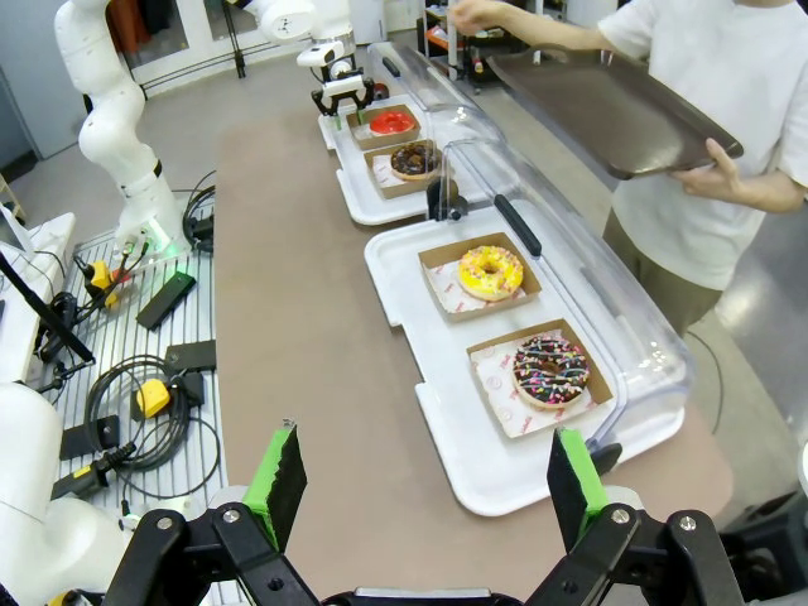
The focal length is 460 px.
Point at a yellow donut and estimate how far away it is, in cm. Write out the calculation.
Pixel: (489, 270)
Edges: (458, 273), (522, 273)
Span in the image = 522 - 458 = 64 px
True span ≈ 9.0 cm
Depth = focal length * true span / span in the image = 460 * 9.0 / 64 = 64.7 cm
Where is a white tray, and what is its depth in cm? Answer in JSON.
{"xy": [498, 472], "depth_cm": 48.5}
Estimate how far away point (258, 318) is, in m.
0.665
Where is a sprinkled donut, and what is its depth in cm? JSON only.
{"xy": [551, 366], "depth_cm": 52.7}
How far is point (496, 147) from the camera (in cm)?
59.7
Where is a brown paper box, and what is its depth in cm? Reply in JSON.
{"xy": [442, 255], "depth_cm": 68.5}
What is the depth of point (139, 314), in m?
0.861
